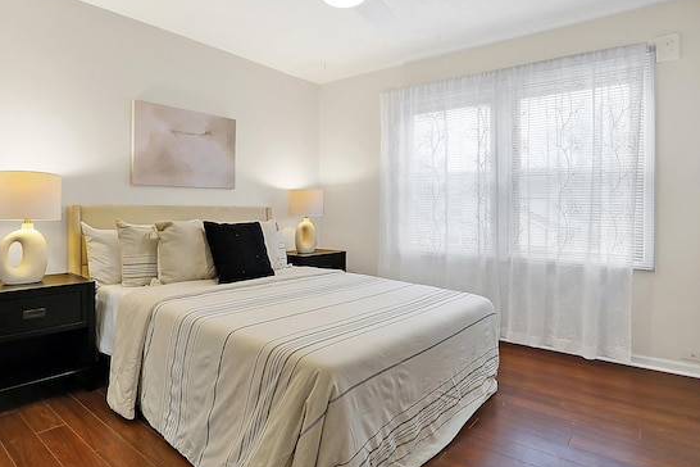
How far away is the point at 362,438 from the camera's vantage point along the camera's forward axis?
1.52 meters

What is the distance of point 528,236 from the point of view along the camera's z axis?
3.43m

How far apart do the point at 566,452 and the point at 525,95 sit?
2559 mm

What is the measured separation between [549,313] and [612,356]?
0.48 metres

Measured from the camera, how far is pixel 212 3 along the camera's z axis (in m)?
2.82

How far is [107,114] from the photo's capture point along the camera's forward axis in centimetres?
295

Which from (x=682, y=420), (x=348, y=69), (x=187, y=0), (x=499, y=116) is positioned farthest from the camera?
(x=348, y=69)

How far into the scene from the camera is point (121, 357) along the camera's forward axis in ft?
7.37

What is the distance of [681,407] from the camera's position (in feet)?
8.15

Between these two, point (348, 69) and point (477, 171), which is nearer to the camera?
point (477, 171)

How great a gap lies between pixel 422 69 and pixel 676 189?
2.23 m

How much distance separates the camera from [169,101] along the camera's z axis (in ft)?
10.8

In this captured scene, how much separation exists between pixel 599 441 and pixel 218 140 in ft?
11.0

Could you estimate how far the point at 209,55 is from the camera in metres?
3.58

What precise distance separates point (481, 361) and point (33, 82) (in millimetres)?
3262

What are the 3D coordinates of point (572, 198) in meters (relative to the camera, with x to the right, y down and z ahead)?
(1.65, -0.27, 3.22)

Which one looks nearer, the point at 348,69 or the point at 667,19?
the point at 667,19

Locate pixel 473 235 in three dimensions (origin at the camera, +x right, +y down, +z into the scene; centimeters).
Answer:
(106, 1, 370)

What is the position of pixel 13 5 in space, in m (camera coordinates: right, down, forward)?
(-2.10, -1.42, 2.47)

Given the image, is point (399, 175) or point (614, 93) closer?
point (614, 93)

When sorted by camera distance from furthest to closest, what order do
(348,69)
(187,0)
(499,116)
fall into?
(348,69) → (499,116) → (187,0)

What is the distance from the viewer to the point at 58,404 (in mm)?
2306

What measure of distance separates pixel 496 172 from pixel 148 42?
2975 mm
